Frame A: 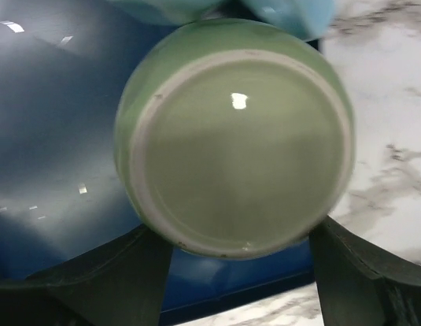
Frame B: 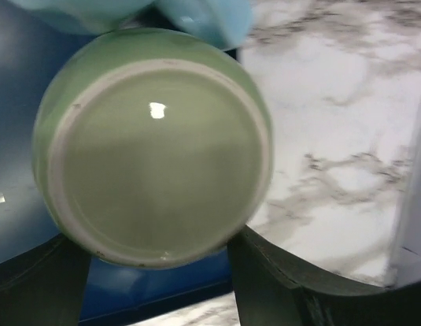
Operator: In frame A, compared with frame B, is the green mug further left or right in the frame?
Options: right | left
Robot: right
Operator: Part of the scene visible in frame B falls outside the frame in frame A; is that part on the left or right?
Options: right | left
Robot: right
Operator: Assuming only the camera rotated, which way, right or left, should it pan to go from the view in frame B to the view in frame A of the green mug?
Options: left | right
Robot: left
